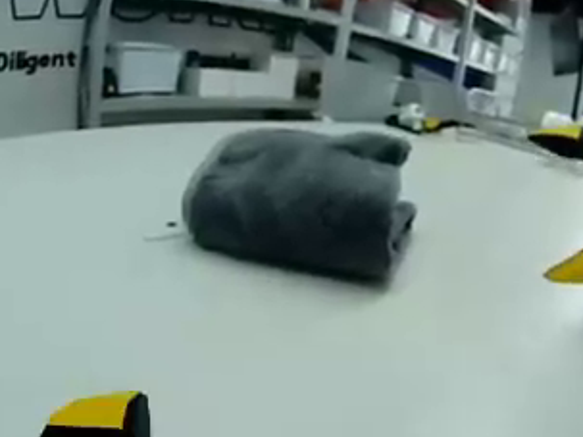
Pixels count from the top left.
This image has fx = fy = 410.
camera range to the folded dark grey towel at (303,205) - 28.8 cm
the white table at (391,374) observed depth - 20.3 cm
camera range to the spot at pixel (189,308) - 25.0 cm
